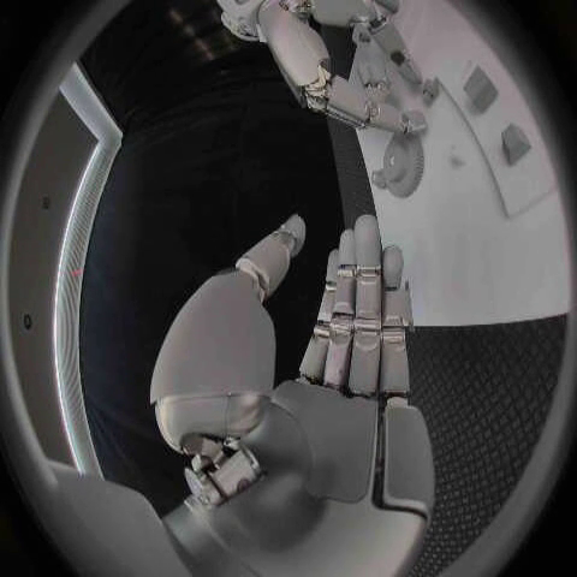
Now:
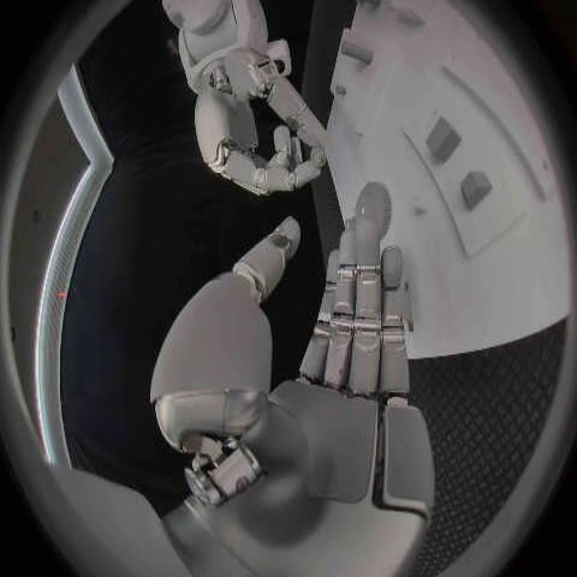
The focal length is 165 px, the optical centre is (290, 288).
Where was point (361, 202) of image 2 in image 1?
[390, 153]
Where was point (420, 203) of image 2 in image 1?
[457, 153]
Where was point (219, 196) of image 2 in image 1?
[234, 157]
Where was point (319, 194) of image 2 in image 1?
[341, 149]
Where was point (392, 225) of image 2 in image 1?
[425, 178]
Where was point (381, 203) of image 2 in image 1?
[413, 153]
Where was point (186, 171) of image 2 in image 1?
[199, 134]
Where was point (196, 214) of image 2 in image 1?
[211, 176]
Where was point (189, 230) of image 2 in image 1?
[204, 192]
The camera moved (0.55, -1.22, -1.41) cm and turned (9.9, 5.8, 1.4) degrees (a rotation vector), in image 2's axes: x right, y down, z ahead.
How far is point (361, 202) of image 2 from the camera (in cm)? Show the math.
Same point in image 1: (390, 153)
Lens distortion: too large to triangulate
Depth ≈ 17.7 cm
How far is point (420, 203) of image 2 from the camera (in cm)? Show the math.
Same point in image 1: (457, 153)
Lens distortion: too large to triangulate
Depth ≈ 11.4 cm
